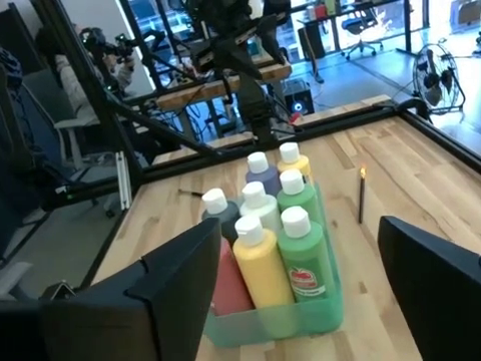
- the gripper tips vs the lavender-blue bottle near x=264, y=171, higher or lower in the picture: lower
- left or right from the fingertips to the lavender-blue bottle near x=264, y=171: left
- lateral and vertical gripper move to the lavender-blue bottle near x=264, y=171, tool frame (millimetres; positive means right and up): (-31, -104)
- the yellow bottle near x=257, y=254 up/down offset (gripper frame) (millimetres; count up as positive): -137
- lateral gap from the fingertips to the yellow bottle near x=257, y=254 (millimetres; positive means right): -32
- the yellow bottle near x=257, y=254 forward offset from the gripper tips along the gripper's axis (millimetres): 192
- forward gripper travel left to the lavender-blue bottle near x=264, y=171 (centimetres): 35.3
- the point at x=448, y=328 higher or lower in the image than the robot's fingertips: lower
